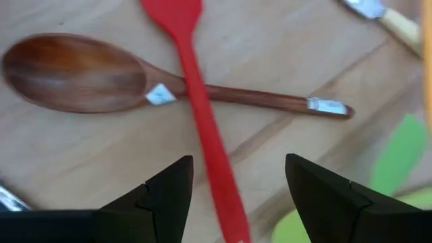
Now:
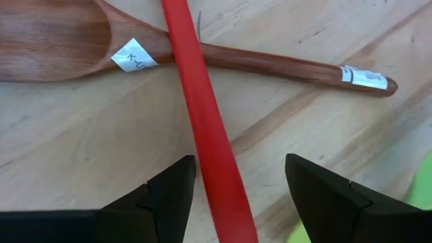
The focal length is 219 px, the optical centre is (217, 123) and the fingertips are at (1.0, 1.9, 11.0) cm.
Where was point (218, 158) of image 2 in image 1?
[219, 163]
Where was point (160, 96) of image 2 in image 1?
[178, 122]
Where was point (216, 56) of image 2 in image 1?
[217, 93]
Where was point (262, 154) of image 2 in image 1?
[253, 164]
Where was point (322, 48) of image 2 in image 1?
[293, 85]
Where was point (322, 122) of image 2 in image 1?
[297, 140]
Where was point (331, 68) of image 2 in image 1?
[300, 99]
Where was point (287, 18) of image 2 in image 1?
[268, 64]
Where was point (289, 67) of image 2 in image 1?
[268, 100]
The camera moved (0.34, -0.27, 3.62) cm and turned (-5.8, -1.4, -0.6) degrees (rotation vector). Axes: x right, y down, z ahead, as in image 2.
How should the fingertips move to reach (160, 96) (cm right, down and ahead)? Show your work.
In image 1: (178, 122)
Lens distortion: small
Without the rotation = (178, 122) rotated by (5.8, 1.4, 0.6) degrees = (183, 99)
Disparity in x = 183 - 160 = 23 px
Pixels from centre = 183 - 217 = -34 px
Depth = (focal length * move right - pixels from centre * move ahead) / disparity = (219 * 0.34 - (-34) * 3.62) / 23 = (74.46 - (-123.08)) / 23 = 197.54 / 23 = 8.6 cm
Right of the camera = (x - centre x) * depth / focal length = (160 - 217) * 8.6 / 219 = -2.2 cm
Down from the camera = (y - centre y) * depth / focal length = (96 - 123) * 8.6 / 219 = -1.1 cm
Offset = (right, down, depth) - fingertips = (-2.2, -1.1, 8.6) - (1.0, 1.9, 11.0) = (-3.2, -3.0, -2.4) cm
Between the fingers? no
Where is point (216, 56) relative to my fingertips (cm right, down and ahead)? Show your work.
In image 1: (217, 93)
Lens distortion: small
Without the rotation = (217, 93) rotated by (5.8, 1.4, 0.6) degrees = (223, 70)
Disparity in y = 70 - 56 = 14 px
Pixels from centre = 70 - 123 = -53 px
Depth = (focal length * move down - pixels from centre * move ahead) / disparity = (219 * (-0.27) - (-53) * 3.62) / 14 = (-59.13 - (-191.86)) / 14 = 132.73 / 14 = 9.5 cm
Right of the camera = (x - centre x) * depth / focal length = (216 - 217) * 9.5 / 219 = 0.0 cm
Down from the camera = (y - centre y) * depth / focal length = (56 - 123) * 9.5 / 219 = -2.9 cm
Offset = (right, down, depth) - fingertips = (0.0, -2.9, 9.5) - (1.0, 1.9, 11.0) = (-1.0, -4.8, -1.5) cm
Between the fingers? no
